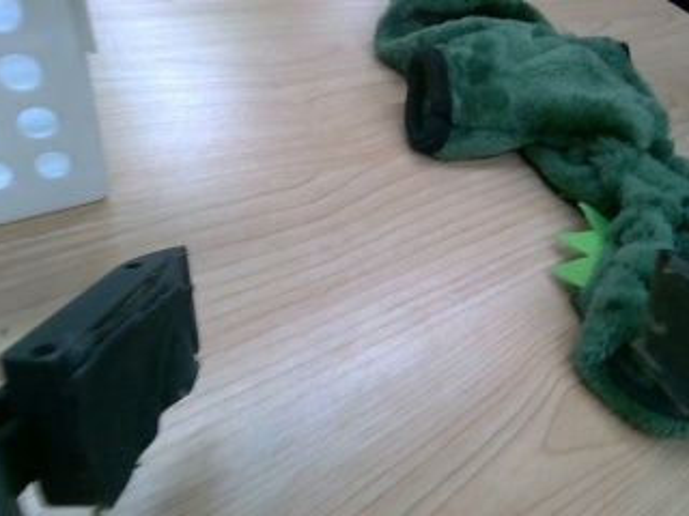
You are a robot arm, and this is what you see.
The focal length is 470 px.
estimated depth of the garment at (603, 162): 8 inches.
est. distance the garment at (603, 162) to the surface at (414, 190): 3 inches.
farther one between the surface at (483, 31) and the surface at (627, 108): The surface at (483, 31).
